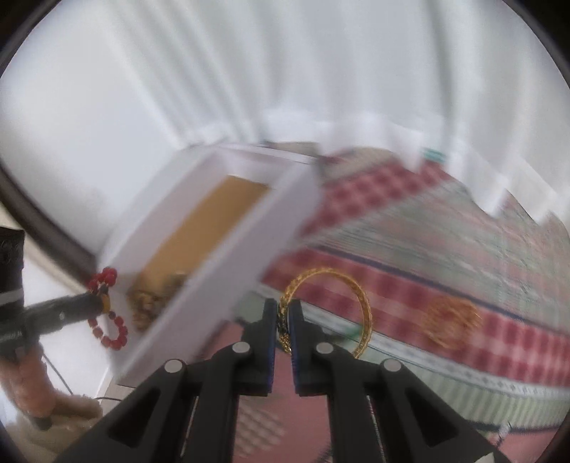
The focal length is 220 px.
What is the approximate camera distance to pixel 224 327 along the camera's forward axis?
0.335 meters

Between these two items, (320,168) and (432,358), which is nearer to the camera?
(432,358)

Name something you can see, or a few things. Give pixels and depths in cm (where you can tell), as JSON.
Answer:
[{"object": "red bracelet", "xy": [107, 331]}, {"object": "patchwork checked cloth", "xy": [445, 249], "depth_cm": 27.2}, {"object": "gold bead chain", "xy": [451, 322]}, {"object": "white box", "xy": [249, 242], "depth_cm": 31.1}, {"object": "gold bangle", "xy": [363, 306]}]

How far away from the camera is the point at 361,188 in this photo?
39.7 centimetres

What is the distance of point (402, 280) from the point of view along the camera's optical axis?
27.9cm

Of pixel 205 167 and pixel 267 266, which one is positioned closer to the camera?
pixel 267 266

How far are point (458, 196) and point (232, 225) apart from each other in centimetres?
46.6

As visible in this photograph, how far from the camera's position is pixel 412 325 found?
24.0 cm

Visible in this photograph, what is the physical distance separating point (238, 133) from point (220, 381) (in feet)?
2.569

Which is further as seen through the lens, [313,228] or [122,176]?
[122,176]

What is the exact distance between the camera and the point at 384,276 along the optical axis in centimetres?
29.2

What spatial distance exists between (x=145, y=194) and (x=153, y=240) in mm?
462

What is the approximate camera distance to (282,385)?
25.4cm

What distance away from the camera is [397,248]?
308 mm

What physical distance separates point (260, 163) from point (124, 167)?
2.466 ft

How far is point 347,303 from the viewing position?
11.45 inches

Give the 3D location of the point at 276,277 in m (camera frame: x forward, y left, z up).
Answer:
(0.355, 0.008, -0.052)

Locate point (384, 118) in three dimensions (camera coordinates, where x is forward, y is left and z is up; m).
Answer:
(0.354, -0.211, 0.259)
